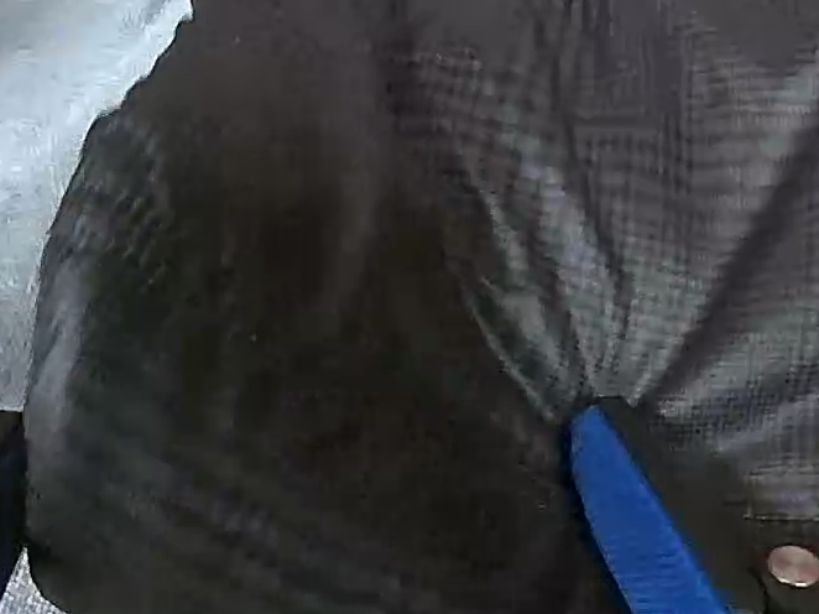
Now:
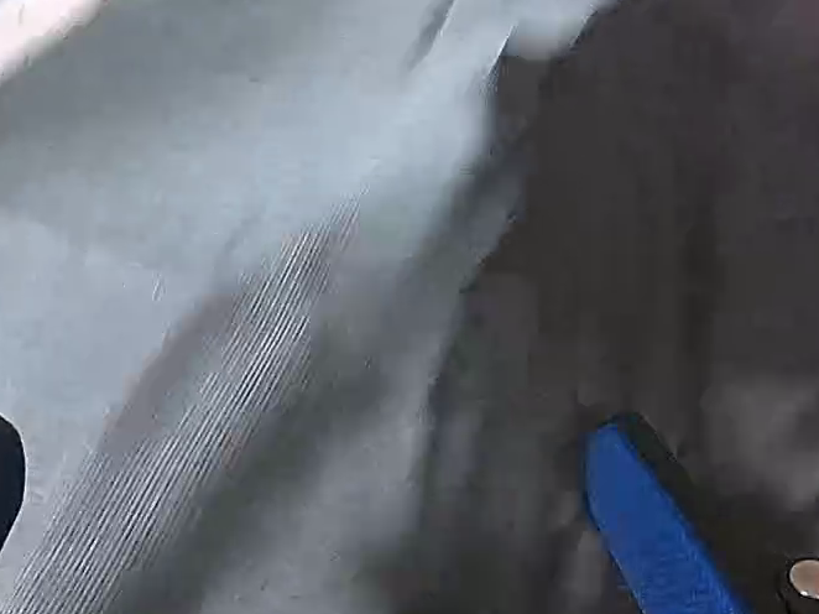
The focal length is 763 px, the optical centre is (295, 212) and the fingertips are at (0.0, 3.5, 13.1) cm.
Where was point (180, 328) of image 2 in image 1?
out of view
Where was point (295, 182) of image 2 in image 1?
[45, 151]
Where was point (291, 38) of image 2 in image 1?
[48, 15]
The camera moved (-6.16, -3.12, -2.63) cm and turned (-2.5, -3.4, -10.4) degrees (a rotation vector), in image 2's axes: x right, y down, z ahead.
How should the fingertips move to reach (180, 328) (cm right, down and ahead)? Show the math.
Same point in image 1: out of view, so can't triangulate
Estimated depth ≈ 21.5 cm
Right of the camera = (x - centre x) · depth / focal length = (180 - 295) · 21.5 / 763 = -3.2 cm
Down from the camera = (y - centre y) · depth / focal length = (328 - 212) · 21.5 / 763 = 3.3 cm
Offset = (right, down, depth) - fingertips = (-3.2, 3.3, 21.5) - (0.0, 3.5, 13.1) = (-3.2, -0.2, 8.4) cm
Is that point where the fingertips would close? no
